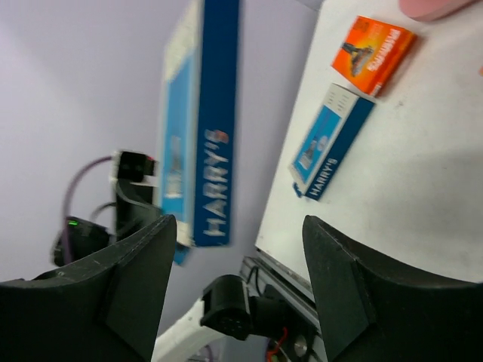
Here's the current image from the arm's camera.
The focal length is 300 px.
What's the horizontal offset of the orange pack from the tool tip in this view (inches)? 8.5 inches to the right.
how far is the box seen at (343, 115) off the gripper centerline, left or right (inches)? 6.7 inches to the right.
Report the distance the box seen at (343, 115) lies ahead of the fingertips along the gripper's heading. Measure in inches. 12.1 inches.
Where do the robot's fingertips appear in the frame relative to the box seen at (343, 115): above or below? Below.
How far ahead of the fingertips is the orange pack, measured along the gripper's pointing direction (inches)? 14.9 inches.
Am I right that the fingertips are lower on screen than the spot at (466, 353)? No.
